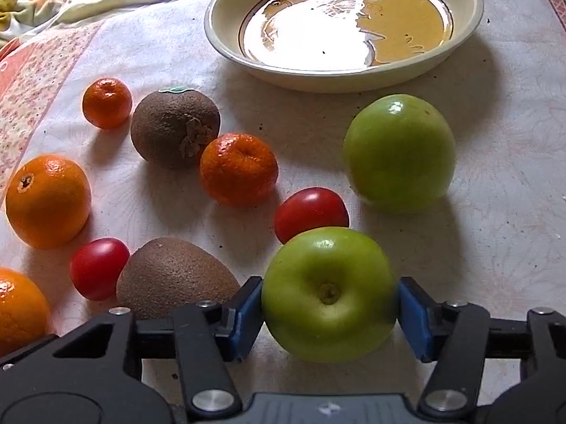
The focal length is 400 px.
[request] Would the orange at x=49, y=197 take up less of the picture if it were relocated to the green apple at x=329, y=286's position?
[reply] no
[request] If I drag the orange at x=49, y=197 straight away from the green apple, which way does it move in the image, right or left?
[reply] left
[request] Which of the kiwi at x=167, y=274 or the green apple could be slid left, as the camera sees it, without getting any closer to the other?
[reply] the kiwi
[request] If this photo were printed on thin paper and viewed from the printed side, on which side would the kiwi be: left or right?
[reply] left
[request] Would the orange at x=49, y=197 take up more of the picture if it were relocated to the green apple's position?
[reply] yes
